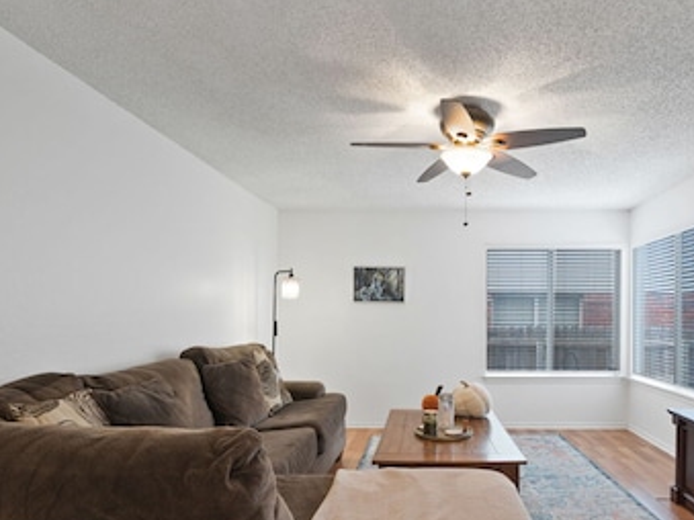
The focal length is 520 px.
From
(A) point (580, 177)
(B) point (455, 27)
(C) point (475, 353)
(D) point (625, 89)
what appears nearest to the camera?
(B) point (455, 27)

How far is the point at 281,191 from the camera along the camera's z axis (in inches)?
207

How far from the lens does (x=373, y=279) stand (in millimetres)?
5899

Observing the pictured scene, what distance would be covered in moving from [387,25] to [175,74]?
1.20m

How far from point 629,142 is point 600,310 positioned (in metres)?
2.76

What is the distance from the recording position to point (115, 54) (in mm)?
2717

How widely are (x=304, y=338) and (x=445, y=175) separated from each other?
2581 mm

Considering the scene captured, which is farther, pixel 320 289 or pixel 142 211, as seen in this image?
pixel 320 289

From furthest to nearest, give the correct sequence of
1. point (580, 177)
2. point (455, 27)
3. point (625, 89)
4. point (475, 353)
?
point (475, 353) > point (580, 177) > point (625, 89) > point (455, 27)

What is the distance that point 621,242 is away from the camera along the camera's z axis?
217 inches

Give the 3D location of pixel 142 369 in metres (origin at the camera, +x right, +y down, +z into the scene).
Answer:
(-1.12, 0.64, 3.11)

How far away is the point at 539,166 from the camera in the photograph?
158 inches

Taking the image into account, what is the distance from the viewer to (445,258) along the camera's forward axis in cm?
581

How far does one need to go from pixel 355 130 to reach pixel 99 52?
140 centimetres

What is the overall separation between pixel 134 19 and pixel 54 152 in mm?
832

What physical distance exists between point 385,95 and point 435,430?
6.22ft

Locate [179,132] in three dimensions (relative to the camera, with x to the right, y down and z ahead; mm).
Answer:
(-1056, -809, 3763)

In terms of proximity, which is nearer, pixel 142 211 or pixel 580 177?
pixel 142 211

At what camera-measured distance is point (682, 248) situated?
172 inches

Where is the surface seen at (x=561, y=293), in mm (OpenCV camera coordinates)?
(2479, 396, 5687)

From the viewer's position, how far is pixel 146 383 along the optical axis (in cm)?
283

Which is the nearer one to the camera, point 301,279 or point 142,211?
point 142,211

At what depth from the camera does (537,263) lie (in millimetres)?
5749
